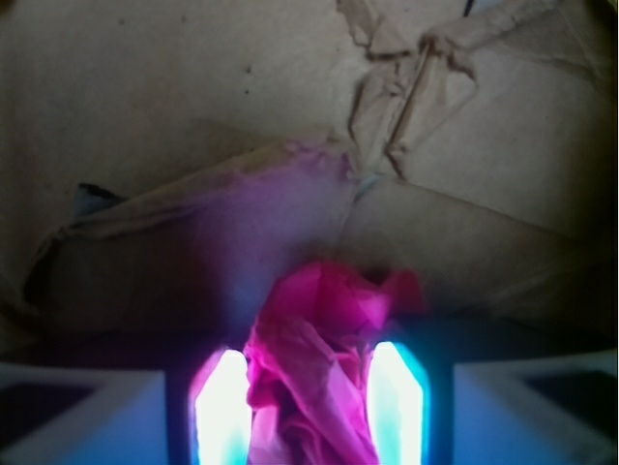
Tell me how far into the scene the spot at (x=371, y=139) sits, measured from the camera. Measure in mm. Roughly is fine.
It's about 60 mm away.
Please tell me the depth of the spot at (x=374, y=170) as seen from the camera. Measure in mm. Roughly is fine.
The camera is 61 mm from the spot at (x=374, y=170).
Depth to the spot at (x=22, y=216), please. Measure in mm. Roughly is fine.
It's roughly 59 mm from the lens.
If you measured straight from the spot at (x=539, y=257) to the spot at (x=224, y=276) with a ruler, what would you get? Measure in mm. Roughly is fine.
About 69 mm.
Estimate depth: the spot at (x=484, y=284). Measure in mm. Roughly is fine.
It's about 68 mm away.
